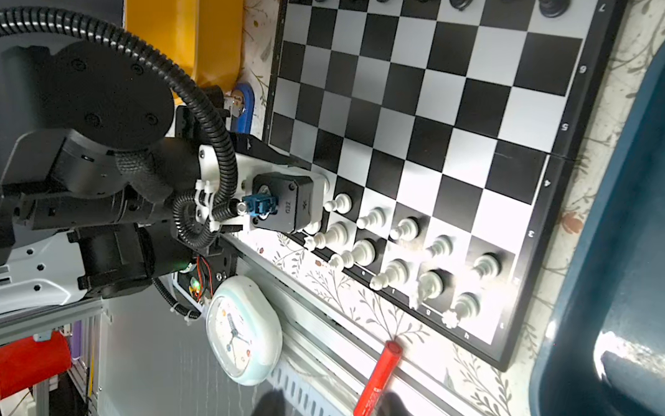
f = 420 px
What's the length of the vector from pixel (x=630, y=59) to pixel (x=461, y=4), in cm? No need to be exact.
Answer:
approx. 10 cm
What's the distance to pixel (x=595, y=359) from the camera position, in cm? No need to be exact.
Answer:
approx. 26 cm
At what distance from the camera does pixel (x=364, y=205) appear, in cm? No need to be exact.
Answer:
approx. 35 cm
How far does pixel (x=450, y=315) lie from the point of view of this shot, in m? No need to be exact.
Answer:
approx. 0.28 m
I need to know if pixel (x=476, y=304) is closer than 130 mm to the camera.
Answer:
no
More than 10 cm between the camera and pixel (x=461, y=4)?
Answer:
yes
